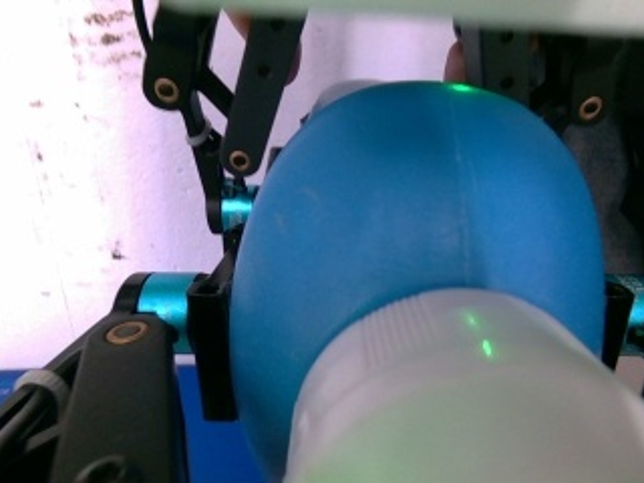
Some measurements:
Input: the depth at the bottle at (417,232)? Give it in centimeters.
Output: 6.8 cm
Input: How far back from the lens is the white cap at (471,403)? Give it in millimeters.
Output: 52 mm
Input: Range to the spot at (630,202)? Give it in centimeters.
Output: 33.9 cm
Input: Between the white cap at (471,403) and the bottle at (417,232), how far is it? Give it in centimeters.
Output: 2.7 cm
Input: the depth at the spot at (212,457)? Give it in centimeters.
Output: 24.5 cm
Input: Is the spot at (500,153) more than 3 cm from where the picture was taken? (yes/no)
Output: Yes
